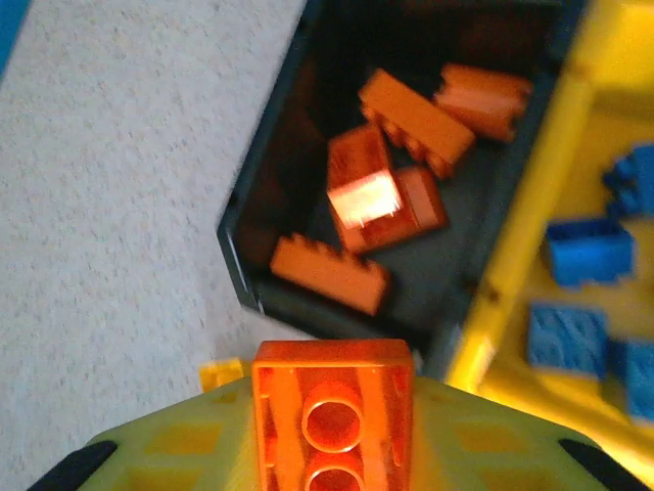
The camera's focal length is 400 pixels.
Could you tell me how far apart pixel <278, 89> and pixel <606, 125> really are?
16.9 cm

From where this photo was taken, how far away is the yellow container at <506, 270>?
14.4 cm

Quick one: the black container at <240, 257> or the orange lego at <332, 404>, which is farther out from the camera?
the black container

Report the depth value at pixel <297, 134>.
20.6 cm

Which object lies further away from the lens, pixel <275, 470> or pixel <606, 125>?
pixel <606, 125>

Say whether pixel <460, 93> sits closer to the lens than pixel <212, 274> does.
yes

